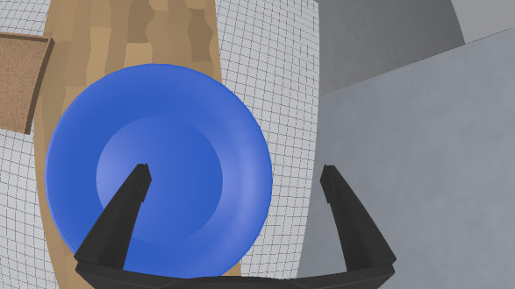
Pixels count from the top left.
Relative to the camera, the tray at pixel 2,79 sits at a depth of 177 mm.
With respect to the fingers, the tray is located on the left.
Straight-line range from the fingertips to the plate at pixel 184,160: 110 mm.
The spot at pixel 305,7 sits 342 mm from the camera.
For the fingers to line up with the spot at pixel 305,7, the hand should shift 110 mm right.
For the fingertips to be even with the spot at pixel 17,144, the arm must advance 36 mm.
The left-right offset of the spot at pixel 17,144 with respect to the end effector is 229 mm left.
